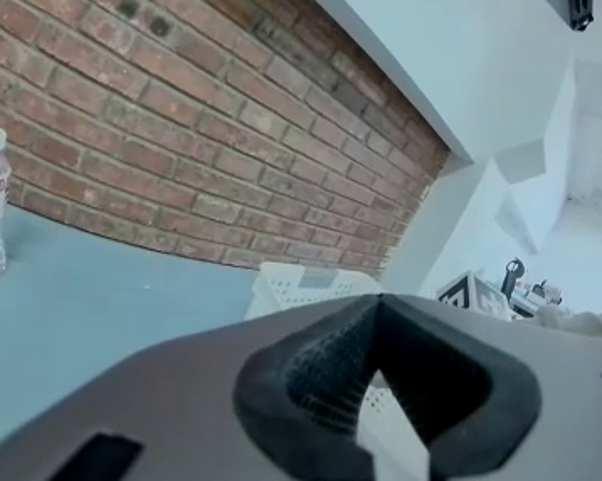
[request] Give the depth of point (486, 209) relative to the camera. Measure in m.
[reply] Close to 0.975 m.
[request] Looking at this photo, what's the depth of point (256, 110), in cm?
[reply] About 53.6 cm.
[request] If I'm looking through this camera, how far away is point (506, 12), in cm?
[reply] It's 46.3 cm away.
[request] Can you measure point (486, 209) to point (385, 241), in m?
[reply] roughly 0.525 m
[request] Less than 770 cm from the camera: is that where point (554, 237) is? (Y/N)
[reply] Y
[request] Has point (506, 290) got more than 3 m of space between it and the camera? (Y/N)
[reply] N
